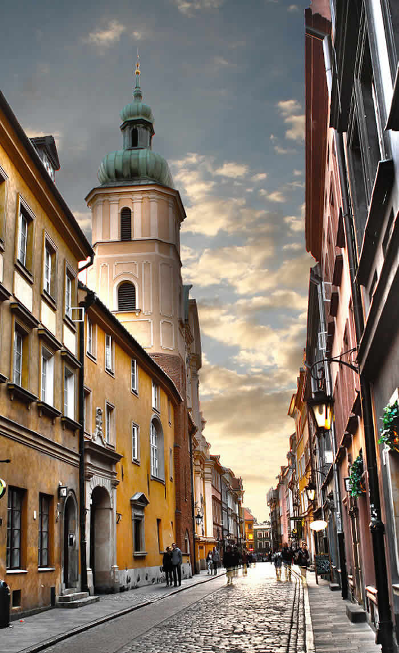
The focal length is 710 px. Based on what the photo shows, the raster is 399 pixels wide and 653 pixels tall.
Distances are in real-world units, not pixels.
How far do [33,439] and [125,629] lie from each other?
17.6ft

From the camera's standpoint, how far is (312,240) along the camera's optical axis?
2659cm

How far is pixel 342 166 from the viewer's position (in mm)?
12961

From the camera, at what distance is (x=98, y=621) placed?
15.3 metres

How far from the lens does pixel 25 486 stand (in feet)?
55.6

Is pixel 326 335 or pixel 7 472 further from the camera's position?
pixel 326 335

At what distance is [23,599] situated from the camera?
16.4 m

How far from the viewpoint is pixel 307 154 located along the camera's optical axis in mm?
21141

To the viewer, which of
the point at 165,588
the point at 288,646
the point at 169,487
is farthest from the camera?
the point at 169,487

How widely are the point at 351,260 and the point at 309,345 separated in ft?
92.5

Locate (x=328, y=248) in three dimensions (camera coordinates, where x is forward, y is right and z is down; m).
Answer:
(22.53, 4.09, -2.46)

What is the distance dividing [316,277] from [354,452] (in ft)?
43.2

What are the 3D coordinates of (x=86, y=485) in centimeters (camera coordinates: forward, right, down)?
(2252, -356, 502)

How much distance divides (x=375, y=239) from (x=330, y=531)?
25.9 metres

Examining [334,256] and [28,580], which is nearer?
[28,580]

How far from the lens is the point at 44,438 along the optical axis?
18453 millimetres

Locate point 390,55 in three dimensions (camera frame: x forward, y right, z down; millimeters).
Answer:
(7133, 1916, -2716)

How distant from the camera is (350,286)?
12.5 m

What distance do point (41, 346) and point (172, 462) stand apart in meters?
23.8

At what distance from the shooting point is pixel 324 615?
15422 mm

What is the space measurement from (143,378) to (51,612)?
668 inches

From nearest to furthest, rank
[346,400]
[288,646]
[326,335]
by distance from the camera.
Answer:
[288,646] < [346,400] < [326,335]

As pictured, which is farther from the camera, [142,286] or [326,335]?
[142,286]
